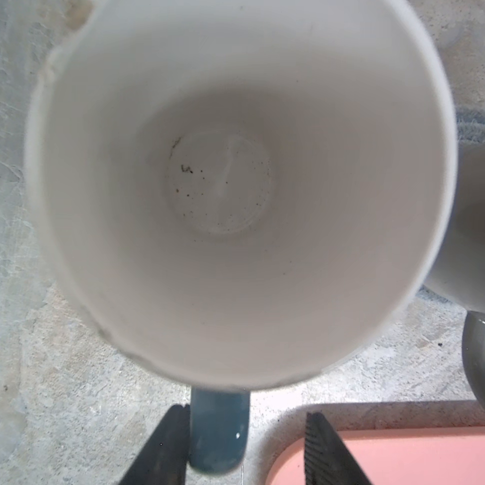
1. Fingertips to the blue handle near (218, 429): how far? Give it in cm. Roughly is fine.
2 centimetres
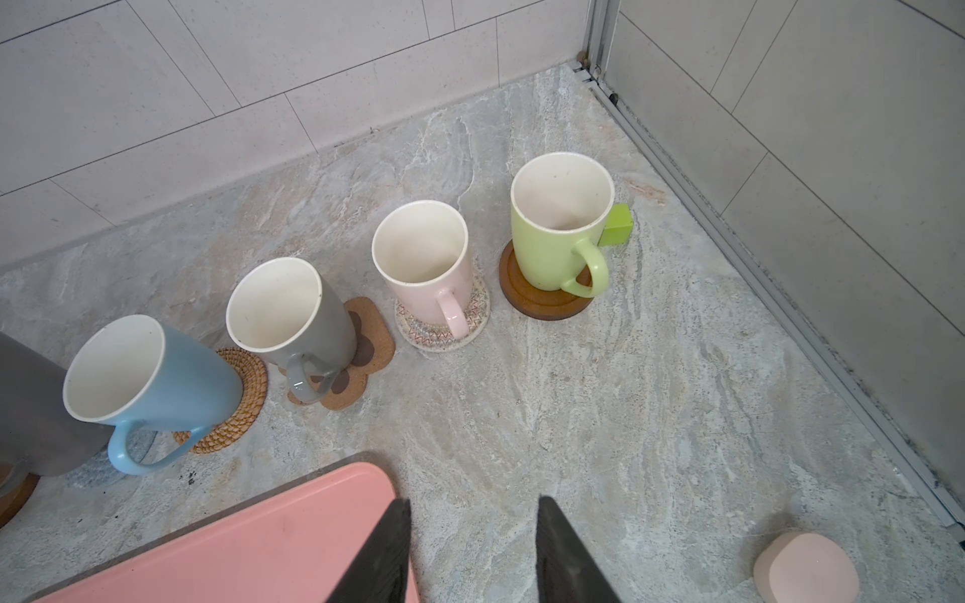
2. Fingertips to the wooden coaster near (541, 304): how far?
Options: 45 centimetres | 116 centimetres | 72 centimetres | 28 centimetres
28 centimetres
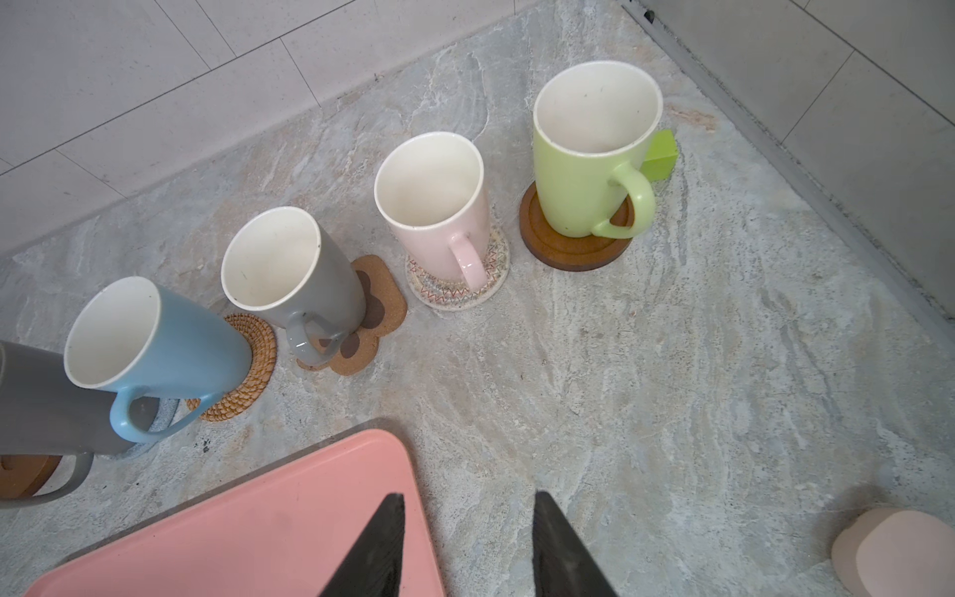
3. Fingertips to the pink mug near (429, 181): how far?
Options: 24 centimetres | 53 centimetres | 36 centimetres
24 centimetres
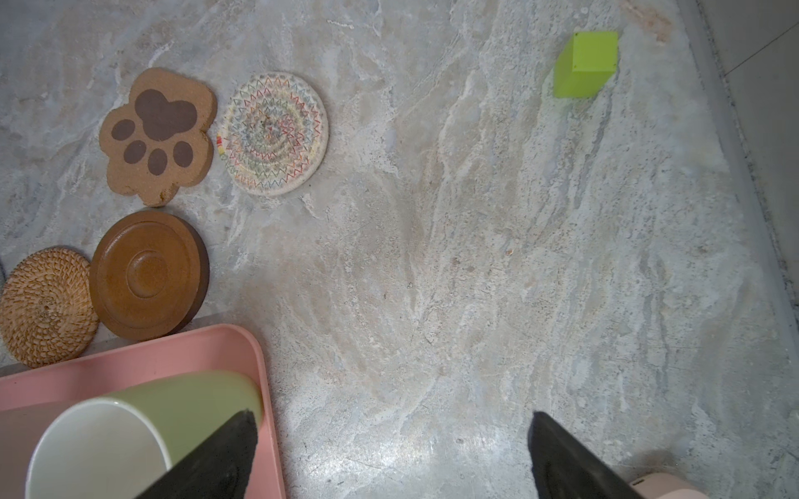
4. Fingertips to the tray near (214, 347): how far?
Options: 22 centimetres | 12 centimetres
22 centimetres
